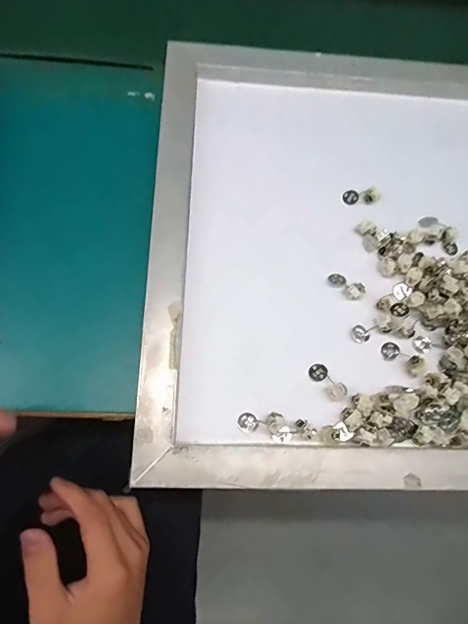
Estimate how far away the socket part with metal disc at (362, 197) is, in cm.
39.4
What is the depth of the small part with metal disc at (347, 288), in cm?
36.5
